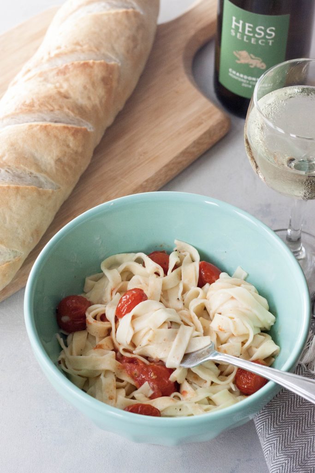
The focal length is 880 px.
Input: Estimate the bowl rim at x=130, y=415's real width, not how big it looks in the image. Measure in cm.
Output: 17.8
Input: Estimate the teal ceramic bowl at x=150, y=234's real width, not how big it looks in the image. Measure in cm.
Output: 19.9
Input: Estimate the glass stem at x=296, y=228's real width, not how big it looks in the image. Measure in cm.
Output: 1.1
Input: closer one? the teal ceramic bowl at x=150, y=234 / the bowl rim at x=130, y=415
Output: bowl rim
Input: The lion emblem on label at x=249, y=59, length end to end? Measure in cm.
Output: 3.0
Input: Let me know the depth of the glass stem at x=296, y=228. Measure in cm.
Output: 68.5
